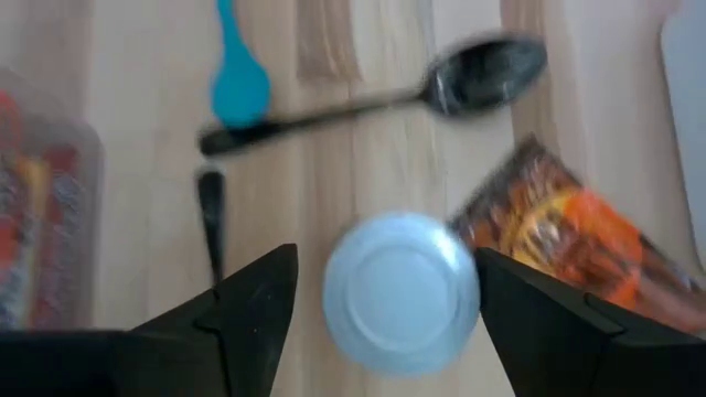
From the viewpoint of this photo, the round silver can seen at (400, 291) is 96 mm away.
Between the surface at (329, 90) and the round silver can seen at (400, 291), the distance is 159 mm.
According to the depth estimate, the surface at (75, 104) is 218 mm from the camera.
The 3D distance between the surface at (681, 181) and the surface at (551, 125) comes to 85 mm.
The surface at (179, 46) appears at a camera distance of 224 mm.
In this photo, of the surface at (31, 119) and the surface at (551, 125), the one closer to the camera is the surface at (31, 119).
